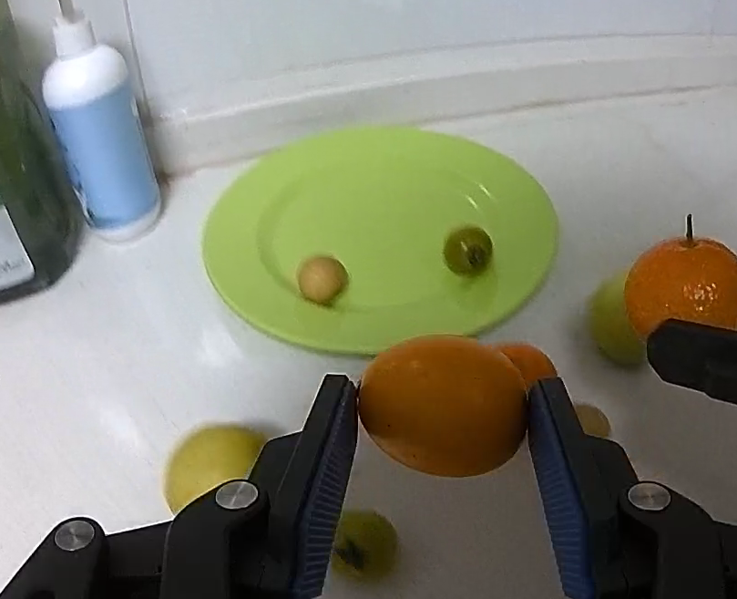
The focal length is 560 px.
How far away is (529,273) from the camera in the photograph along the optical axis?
0.302 m

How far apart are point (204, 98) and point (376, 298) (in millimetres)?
230

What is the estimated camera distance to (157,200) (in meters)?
0.378

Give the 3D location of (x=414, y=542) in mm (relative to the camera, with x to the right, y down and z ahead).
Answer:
(17, 102, 219)

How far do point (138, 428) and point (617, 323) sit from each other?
9.70 inches

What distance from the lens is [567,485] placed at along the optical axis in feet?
0.266

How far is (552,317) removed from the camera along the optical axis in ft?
0.986

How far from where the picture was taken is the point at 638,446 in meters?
0.238

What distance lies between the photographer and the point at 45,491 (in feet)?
0.779

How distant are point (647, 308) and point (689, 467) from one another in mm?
127

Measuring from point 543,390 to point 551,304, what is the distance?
0.213m

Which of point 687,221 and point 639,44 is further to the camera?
point 639,44

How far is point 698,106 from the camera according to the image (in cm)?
49.0

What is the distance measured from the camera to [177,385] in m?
0.284

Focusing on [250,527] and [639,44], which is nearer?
[250,527]

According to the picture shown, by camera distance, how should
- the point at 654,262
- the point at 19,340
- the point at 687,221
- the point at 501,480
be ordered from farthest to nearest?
1. the point at 687,221
2. the point at 19,340
3. the point at 501,480
4. the point at 654,262

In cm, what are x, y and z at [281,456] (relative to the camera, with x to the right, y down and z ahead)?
(-1.6, 2.8, 9.5)

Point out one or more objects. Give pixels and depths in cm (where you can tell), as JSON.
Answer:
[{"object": "white counter", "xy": [722, 169], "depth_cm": 40.3}, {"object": "smooth orange", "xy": [445, 405], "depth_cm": 11.1}, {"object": "stemmed orange", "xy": [687, 287], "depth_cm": 13.9}, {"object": "smaller orange fruit", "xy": [530, 357]}]
